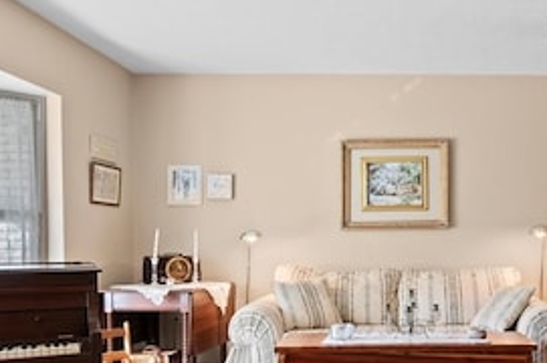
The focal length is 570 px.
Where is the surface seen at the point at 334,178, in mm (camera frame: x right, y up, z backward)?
(554, 18, -5056)

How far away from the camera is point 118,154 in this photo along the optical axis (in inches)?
205

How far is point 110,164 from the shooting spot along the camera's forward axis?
199 inches

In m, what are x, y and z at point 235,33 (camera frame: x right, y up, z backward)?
(-0.21, 1.00, -4.28)

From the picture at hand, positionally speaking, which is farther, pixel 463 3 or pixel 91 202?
pixel 91 202

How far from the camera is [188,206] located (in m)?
5.30

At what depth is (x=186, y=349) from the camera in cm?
430

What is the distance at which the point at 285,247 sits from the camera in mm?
5104

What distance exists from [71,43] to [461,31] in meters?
2.73

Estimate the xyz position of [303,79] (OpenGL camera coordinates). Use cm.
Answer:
(31, 86, -518)

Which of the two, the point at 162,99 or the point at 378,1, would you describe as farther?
the point at 162,99

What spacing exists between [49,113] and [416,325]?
2930mm

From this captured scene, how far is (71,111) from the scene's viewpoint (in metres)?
4.62

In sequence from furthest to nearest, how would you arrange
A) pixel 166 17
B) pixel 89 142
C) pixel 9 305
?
pixel 89 142 > pixel 166 17 > pixel 9 305

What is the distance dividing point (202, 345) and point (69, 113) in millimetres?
1909

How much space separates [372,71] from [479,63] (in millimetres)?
911

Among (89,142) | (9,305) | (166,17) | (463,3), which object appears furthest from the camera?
(89,142)

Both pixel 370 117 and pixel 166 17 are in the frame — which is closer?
pixel 166 17

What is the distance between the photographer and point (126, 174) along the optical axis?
5315mm

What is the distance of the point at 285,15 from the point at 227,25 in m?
0.46

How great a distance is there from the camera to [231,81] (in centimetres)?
532

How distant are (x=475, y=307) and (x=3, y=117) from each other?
361cm

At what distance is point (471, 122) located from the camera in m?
4.84
